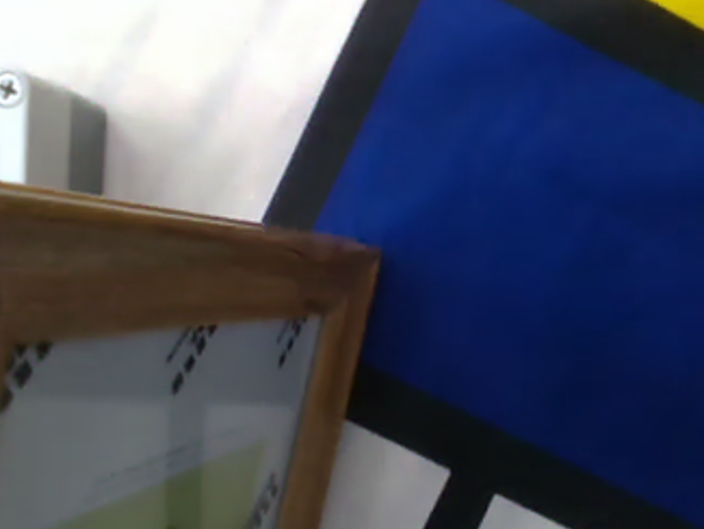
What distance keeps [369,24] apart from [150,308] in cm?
20.7

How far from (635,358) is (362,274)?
4.82 inches

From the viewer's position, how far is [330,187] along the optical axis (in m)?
0.412

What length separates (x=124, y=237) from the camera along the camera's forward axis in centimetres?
21.3

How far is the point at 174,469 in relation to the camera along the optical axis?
0.287 meters

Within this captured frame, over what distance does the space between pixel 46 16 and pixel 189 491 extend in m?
0.218

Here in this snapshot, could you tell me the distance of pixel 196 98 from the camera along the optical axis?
16.25 inches

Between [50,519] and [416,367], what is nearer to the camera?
[50,519]

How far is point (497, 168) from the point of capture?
40.8cm

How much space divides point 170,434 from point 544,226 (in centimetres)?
19.7

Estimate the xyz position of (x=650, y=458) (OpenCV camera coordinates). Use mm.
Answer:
(128, 83, 411)

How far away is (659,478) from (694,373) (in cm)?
4.7

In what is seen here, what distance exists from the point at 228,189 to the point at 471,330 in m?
0.118

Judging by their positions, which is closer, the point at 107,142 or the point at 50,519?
the point at 50,519

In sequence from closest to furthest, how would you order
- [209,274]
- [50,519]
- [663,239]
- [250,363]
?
[50,519]
[209,274]
[250,363]
[663,239]

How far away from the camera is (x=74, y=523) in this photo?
0.237m

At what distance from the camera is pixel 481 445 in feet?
1.360

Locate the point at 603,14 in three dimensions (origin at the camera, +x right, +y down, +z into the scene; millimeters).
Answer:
(104, -103, 403)

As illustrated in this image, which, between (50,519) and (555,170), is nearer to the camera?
(50,519)

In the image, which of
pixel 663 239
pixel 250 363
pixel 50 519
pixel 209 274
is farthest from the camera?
pixel 663 239

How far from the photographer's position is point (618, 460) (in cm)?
41.1

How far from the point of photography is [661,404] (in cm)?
41.0

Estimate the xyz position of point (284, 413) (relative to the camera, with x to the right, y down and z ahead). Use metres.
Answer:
(-0.025, 0.056, 0.371)
